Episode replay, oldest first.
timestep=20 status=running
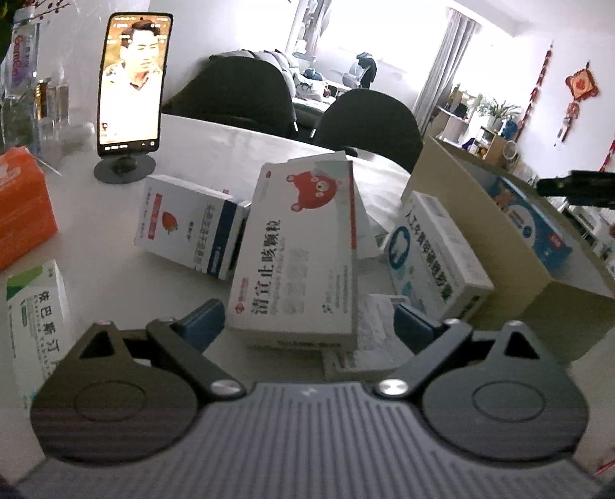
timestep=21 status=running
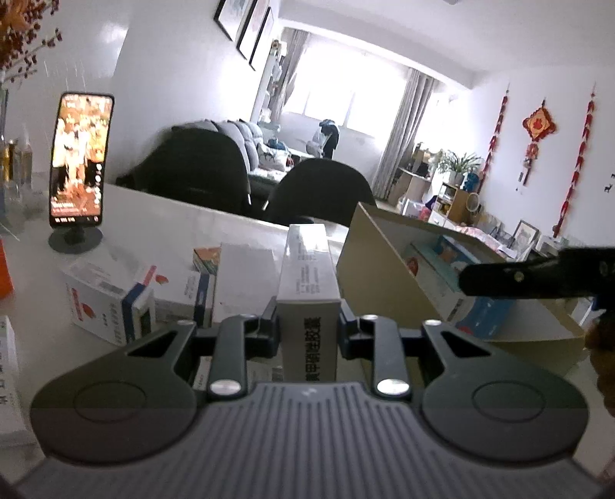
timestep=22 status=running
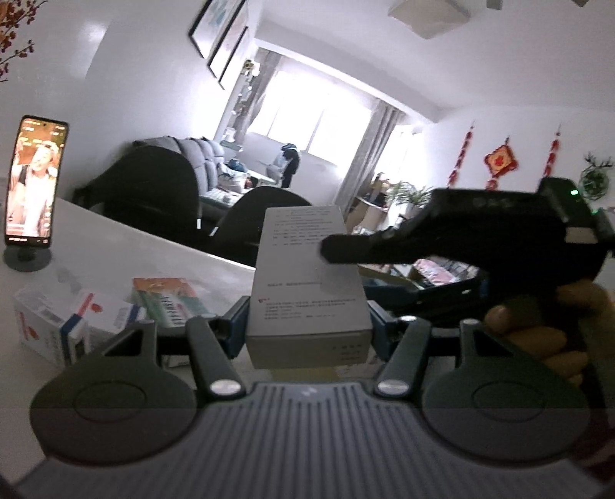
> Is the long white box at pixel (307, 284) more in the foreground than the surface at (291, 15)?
yep
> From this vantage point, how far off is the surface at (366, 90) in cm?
367.8
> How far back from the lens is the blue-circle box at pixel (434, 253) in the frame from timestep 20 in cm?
21.1
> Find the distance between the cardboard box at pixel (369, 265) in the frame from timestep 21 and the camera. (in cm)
30.9
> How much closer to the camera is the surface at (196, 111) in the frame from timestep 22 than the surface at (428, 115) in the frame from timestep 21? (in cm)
218.8
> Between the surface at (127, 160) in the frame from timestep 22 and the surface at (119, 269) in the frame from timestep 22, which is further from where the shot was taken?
surface at (127, 160) in the frame from timestep 22
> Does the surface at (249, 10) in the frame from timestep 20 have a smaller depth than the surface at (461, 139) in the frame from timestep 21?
yep
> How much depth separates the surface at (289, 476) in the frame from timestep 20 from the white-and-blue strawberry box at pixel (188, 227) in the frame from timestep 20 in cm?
16.1
